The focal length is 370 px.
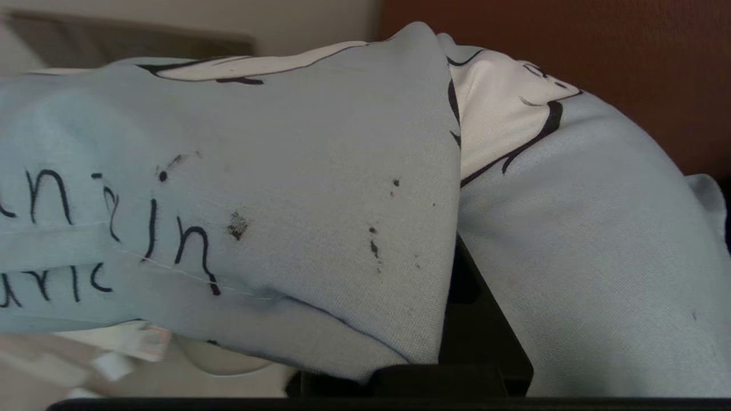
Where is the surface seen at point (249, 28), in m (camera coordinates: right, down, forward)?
(-0.123, -0.190, 0.398)

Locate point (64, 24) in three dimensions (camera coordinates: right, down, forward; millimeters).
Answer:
(-326, -197, 403)

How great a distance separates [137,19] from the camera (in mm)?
394

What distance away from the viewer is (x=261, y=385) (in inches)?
17.75

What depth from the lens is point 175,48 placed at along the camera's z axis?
16.64 inches

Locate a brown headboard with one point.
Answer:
(571, 45)

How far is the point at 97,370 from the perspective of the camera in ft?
1.458

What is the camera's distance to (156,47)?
42.3cm

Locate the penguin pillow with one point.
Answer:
[320,188]

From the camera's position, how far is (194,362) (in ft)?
1.485

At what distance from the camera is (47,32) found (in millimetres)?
413

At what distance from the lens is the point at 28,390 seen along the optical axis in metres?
0.447
